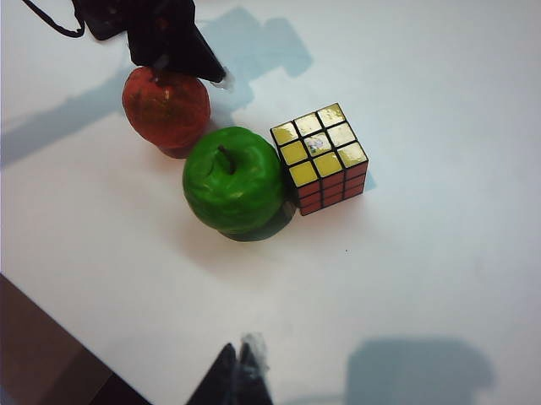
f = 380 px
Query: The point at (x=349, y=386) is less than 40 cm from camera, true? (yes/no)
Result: Yes
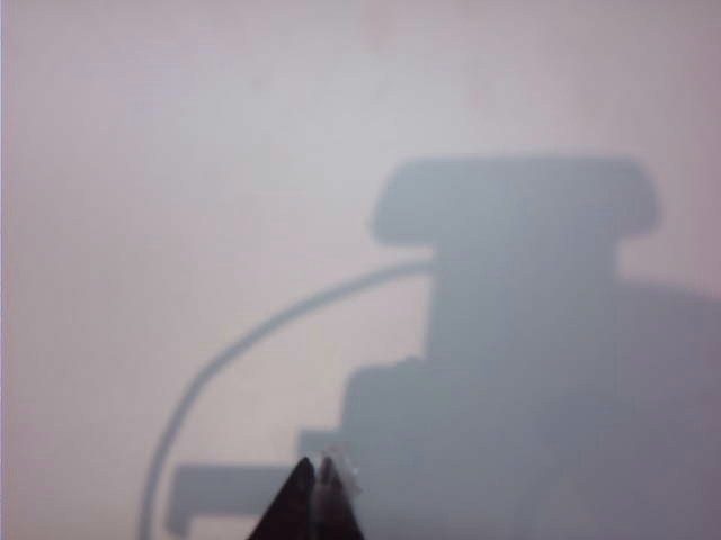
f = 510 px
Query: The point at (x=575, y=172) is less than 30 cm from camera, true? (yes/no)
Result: Yes
